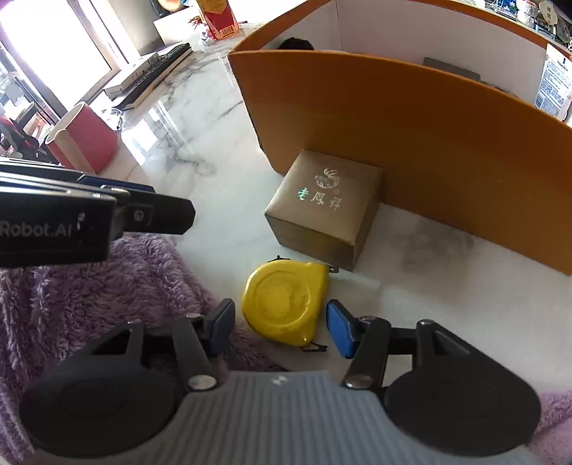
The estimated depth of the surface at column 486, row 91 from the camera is 0.075 metres.
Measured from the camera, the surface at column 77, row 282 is 0.095 metres away.
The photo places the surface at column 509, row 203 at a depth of 0.114 metres.
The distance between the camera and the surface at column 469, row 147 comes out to 0.105 metres.
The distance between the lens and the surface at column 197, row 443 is 0.038 metres.
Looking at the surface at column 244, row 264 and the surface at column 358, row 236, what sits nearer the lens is the surface at column 358, row 236.
